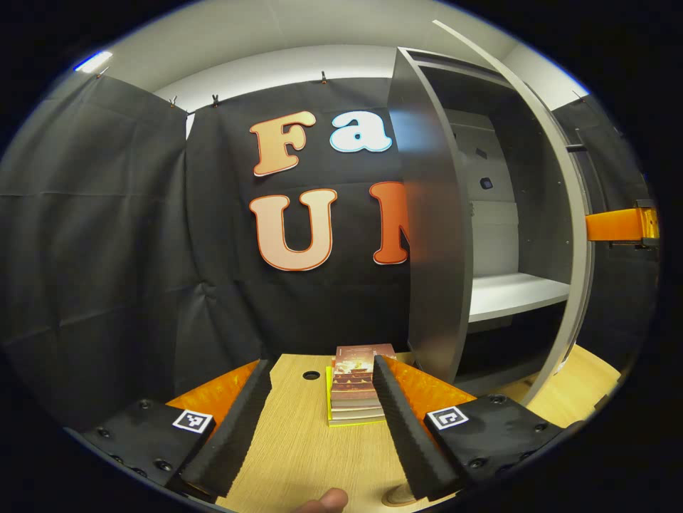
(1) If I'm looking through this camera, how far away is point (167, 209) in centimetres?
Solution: around 63.8 centimetres
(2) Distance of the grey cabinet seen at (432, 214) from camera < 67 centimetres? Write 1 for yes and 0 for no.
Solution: 1
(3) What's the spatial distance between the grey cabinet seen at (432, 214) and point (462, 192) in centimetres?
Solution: around 14.1 centimetres
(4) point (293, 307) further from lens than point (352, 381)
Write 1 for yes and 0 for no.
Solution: 1
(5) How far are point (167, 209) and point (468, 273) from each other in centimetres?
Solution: around 91.3 centimetres
